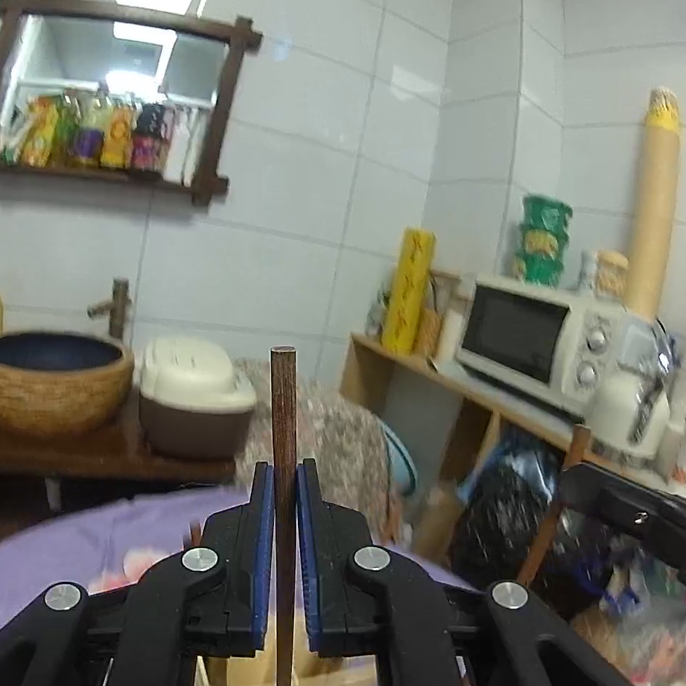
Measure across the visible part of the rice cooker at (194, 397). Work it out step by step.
Physical size ≈ 22.2 cm
Edges: (139, 397), (255, 397)
Size in the image = 255 - 139 = 116 px
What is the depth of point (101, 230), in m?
1.073
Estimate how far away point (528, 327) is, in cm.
91.6
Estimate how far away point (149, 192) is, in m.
1.092
